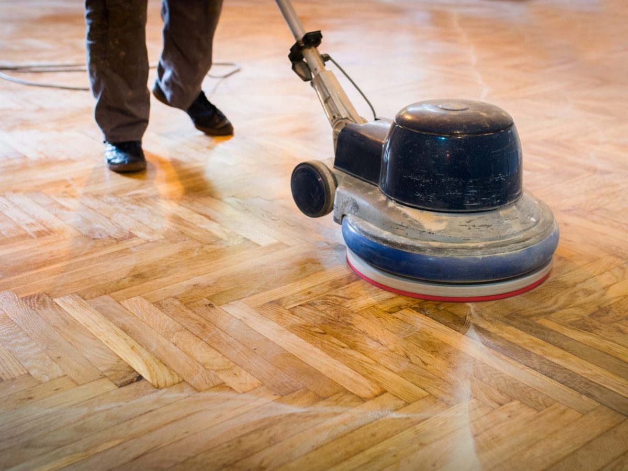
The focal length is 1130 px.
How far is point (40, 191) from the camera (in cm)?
284.1
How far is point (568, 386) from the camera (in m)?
1.957
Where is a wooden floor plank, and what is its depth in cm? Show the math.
Pixel: (119, 342)
Edge pixels: (62, 297), (175, 383)
Span in pixels = √((175 - 62)² + (383 - 297)²) = 142 px
Real span ≈ 26.3 cm
Distance = focal length · real span / span in pixels = 1130 · 26.3 / 142 = 209.3 cm
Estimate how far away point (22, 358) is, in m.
2.027
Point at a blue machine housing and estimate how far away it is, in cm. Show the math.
Pixel: (441, 195)
Edge pixels: (336, 153), (556, 241)
Span in pixels = √((556 - 336)² + (241 - 153)²) = 237 px
Real span ≈ 45.8 cm
Distance = focal length · real span / span in pixels = 1130 · 45.8 / 237 = 218.4 cm
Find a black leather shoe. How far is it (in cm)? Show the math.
Pixel: (202, 114)
Edge pixels: (153, 87), (233, 132)
Span in pixels = √((233 - 153)² + (132 - 87)²) = 92 px
Real span ≈ 27.5 cm
Distance = focal length · real span / span in pixels = 1130 · 27.5 / 92 = 337.8 cm
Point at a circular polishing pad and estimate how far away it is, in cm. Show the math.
Pixel: (448, 288)
Edge pixels: (354, 270), (544, 280)
Span in pixels = √((544 - 354)² + (280 - 270)²) = 190 px
Real span ≈ 37.7 cm
Distance = focal length · real span / span in pixels = 1130 · 37.7 / 190 = 224.2 cm
